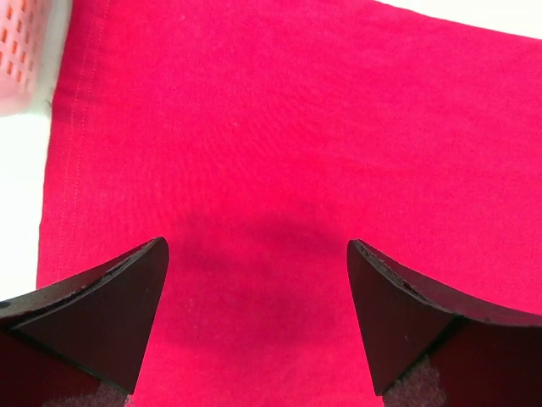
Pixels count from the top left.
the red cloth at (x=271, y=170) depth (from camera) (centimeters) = 22.7
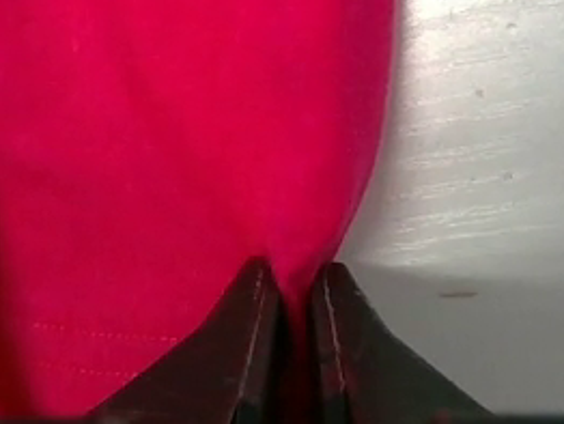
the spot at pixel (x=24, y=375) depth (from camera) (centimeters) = 16.8
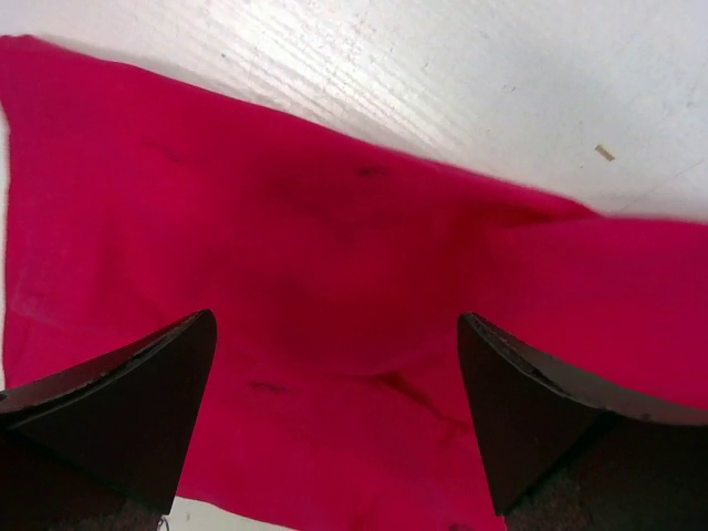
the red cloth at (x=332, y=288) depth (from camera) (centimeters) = 20.0
